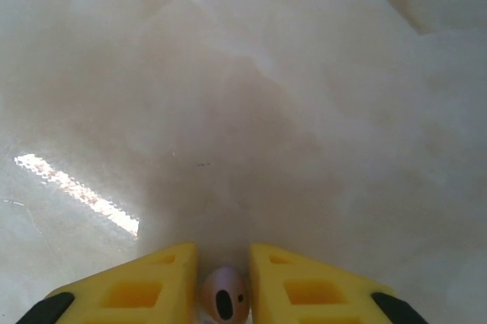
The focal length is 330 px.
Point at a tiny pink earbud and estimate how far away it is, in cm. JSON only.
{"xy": [224, 297], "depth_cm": 8.6}
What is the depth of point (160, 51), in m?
0.088
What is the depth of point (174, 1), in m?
0.086
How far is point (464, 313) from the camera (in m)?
0.092
